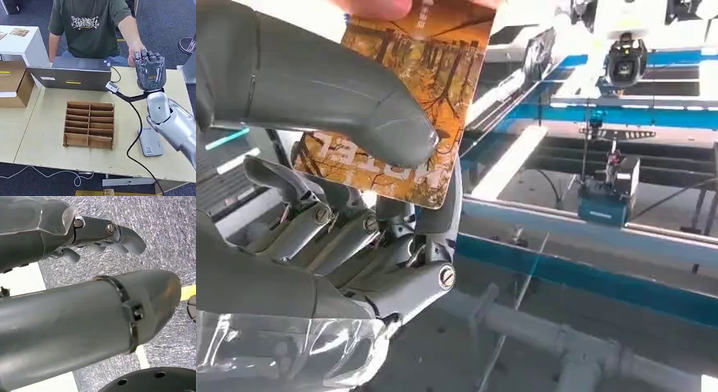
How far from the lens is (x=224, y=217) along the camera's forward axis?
250.9 cm

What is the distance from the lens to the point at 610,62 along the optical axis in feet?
6.407

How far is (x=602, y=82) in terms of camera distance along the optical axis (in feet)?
6.677

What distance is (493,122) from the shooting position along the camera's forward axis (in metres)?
3.902

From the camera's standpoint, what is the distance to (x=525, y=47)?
508.0 centimetres

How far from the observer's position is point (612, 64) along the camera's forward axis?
1961 millimetres

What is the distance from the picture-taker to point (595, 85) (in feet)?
6.733

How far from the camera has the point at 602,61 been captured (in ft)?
6.436
